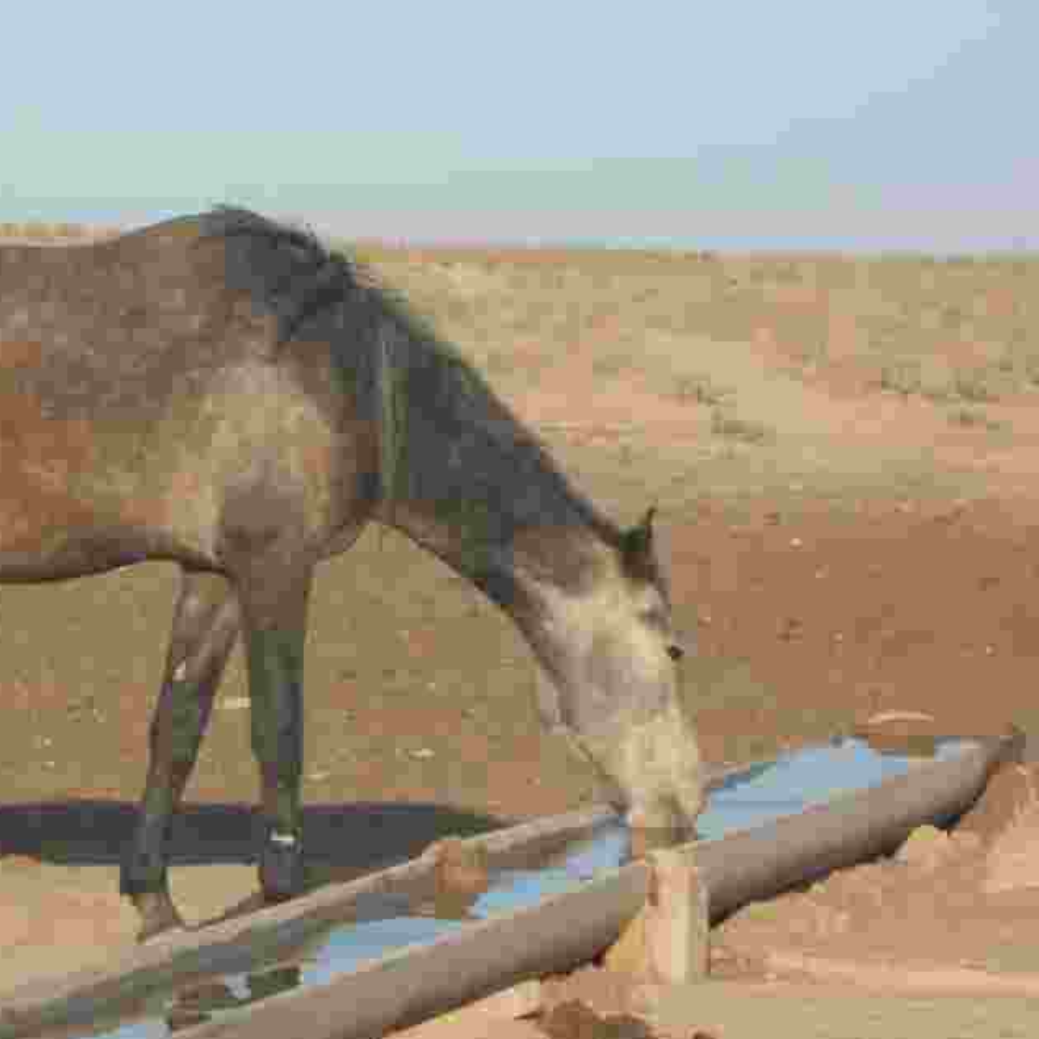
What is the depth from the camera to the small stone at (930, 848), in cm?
921.9
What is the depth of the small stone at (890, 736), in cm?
1063.3
